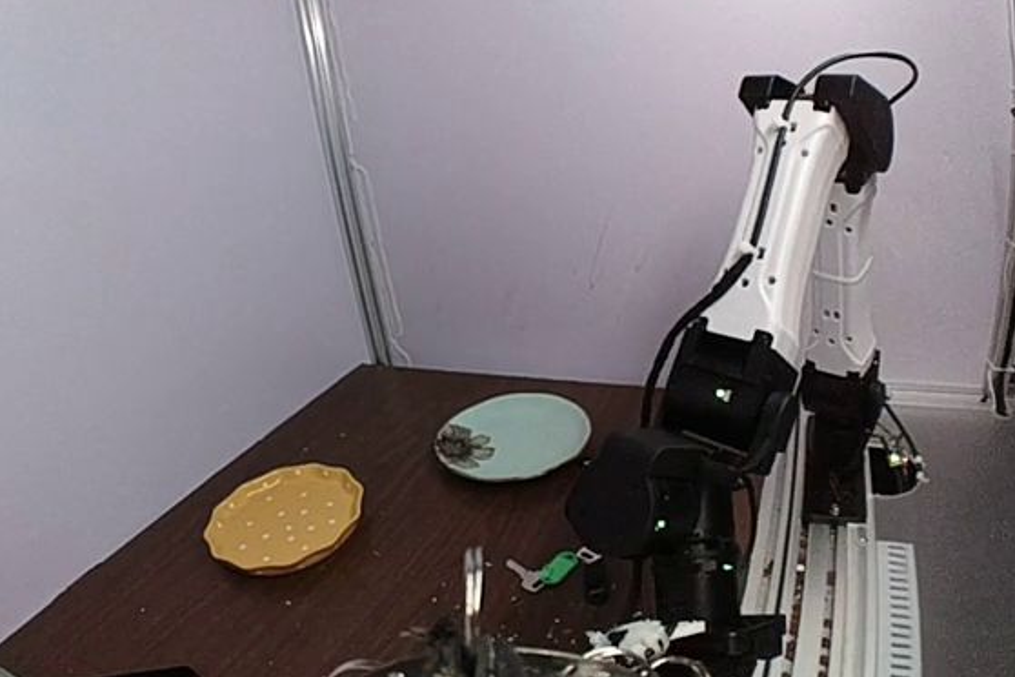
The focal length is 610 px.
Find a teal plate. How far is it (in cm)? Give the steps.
Pixel: (521, 435)
Endpoints: (437, 437), (588, 437)
Size in the image = 588 − 437 = 151 px
Actual size ≈ 19.2 cm
Depth = focal length × actual size ÷ size in the image = 610 × 19.2 ÷ 151 = 77.6 cm
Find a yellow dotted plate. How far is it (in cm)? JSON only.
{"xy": [282, 521], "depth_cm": 67.9}
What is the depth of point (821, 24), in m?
0.59
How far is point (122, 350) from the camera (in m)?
0.69
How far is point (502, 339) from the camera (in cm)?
101.5
